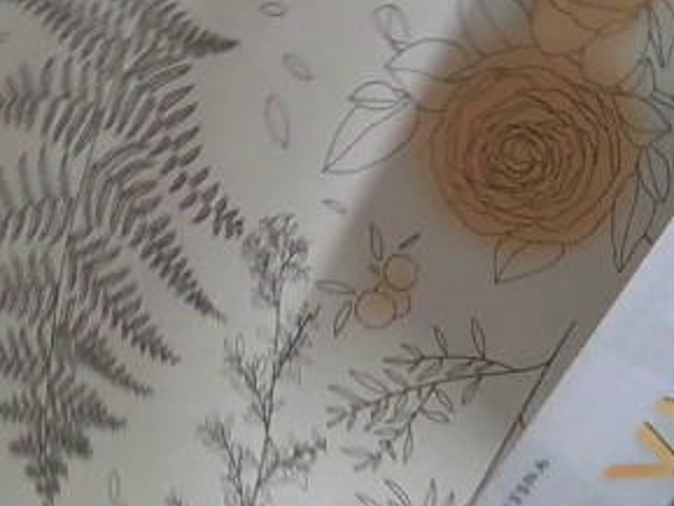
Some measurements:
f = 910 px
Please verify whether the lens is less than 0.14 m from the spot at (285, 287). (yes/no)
no

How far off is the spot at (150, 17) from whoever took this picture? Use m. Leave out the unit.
0.228

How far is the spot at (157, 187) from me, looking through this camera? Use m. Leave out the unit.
0.231

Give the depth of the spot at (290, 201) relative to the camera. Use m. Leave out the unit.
0.219

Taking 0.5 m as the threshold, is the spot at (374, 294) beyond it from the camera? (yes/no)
no

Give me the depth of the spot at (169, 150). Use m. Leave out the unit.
0.229

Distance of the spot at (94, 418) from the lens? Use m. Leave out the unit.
0.244

